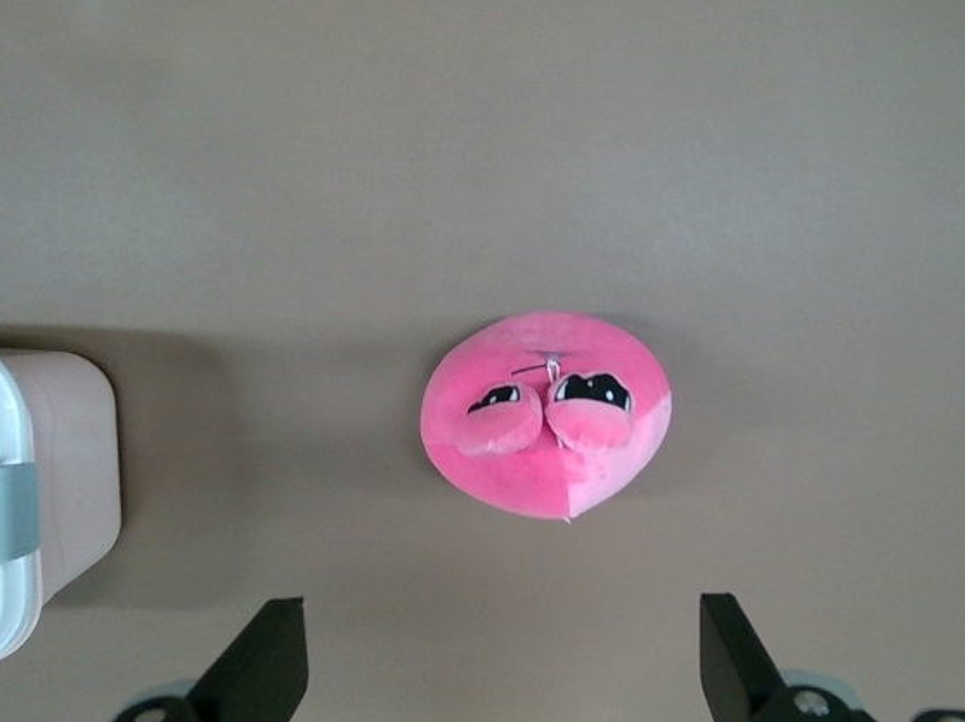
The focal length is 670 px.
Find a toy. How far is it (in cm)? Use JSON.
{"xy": [546, 411], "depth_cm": 41.0}
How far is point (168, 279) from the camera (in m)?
0.574
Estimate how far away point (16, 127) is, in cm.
56.0
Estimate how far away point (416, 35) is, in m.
0.538
